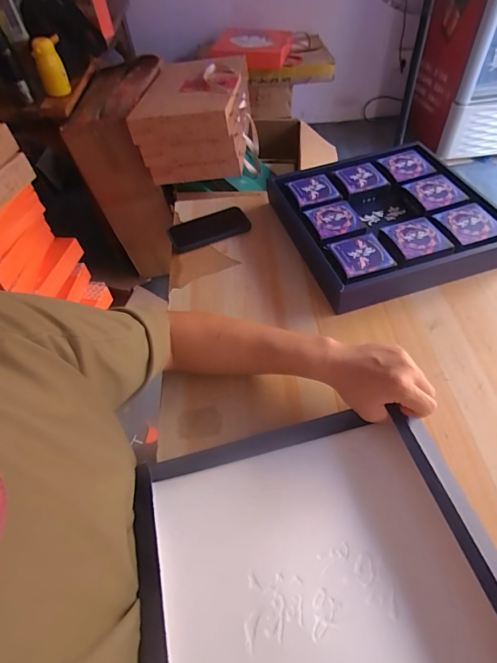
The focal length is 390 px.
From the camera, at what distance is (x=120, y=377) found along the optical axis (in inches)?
17.10

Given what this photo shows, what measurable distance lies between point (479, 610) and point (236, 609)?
0.23 m

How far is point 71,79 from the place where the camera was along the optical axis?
132.5cm

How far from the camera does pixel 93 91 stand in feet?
4.37

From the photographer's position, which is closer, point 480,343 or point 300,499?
point 300,499

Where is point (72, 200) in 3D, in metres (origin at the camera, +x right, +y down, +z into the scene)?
(-1.031, -0.767, 2.293)

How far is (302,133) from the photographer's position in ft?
5.73

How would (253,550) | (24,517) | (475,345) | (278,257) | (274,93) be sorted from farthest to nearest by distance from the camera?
(274,93) > (278,257) > (475,345) > (253,550) > (24,517)

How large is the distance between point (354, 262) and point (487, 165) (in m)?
2.26

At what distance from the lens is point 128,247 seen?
5.536ft

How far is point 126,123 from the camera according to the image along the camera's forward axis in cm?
117.7

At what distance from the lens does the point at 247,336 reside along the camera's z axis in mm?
508

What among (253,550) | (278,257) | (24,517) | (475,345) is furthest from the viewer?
(278,257)

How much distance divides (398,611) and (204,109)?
1.25m

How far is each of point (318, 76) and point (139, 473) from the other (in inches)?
85.27

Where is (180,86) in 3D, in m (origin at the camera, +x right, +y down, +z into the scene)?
(-0.233, -0.834, 1.330)

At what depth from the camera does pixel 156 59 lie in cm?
143.7

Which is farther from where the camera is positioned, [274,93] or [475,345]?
[274,93]

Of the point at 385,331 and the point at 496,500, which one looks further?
the point at 385,331

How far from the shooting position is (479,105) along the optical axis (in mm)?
2083

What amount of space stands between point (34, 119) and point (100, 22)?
0.61 m

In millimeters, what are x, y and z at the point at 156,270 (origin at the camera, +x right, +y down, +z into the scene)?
(-411, -273, 1748)

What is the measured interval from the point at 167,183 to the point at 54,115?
387 mm
